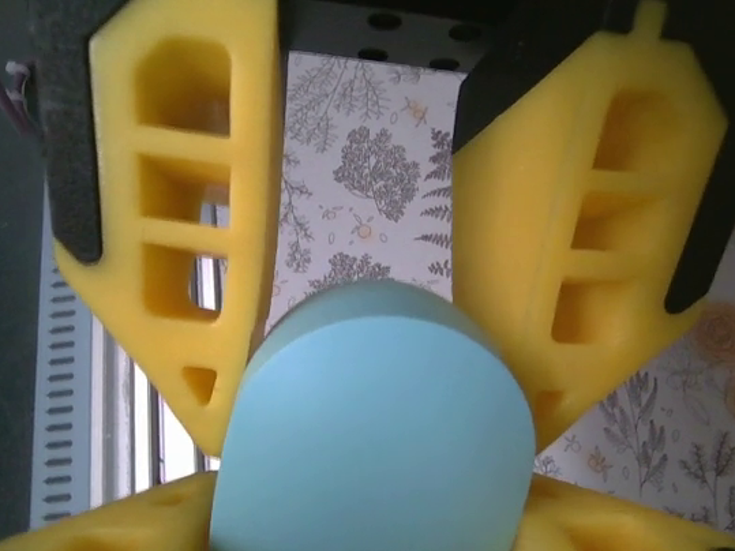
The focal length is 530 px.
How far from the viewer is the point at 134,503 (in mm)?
76

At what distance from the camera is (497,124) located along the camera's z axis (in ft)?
0.266

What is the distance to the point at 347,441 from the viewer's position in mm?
66

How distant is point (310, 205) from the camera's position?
37.1 centimetres

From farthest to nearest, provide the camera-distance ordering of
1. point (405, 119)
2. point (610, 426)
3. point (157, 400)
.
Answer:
point (405, 119)
point (157, 400)
point (610, 426)

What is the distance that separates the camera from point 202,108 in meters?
0.071

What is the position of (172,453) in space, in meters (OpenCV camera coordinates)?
(-0.124, 0.113, 0.329)

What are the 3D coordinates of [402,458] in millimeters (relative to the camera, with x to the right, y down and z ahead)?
(4, 23, 67)

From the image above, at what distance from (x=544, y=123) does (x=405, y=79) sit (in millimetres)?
348

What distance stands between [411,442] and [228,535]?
2.7 cm

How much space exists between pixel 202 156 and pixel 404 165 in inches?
12.66

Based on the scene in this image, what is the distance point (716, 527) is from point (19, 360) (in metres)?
0.447

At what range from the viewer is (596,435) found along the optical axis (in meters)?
0.316

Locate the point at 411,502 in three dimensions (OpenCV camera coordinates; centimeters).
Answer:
(0.6, 2.9, 6.8)

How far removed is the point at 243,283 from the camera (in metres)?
0.067

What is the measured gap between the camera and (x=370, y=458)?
0.067m

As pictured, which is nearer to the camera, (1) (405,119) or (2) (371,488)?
(2) (371,488)

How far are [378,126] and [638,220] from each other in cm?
32.8

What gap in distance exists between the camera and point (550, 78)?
0.223 ft

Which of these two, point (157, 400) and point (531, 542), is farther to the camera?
point (157, 400)

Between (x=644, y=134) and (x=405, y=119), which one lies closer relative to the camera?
(x=644, y=134)

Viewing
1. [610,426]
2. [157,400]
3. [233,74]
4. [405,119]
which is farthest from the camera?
[405,119]
